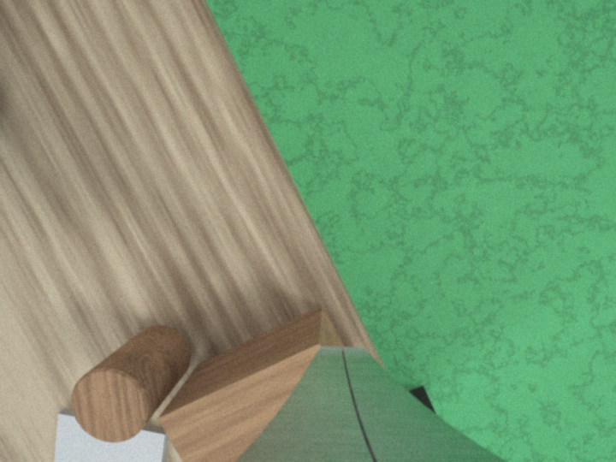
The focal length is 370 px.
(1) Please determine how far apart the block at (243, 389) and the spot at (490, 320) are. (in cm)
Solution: Roughly 99.9 cm in a straight line.
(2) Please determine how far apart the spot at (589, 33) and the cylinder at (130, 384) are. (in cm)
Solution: Roughly 120.0 cm in a straight line.
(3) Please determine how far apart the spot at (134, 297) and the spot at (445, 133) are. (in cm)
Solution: Roughly 90.8 cm in a straight line.
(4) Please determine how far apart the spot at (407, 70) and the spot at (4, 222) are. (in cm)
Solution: Roughly 93.0 cm in a straight line.
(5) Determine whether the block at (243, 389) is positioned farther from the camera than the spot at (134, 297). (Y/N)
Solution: N.
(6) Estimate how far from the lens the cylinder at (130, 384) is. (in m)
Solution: It's 0.181 m away.
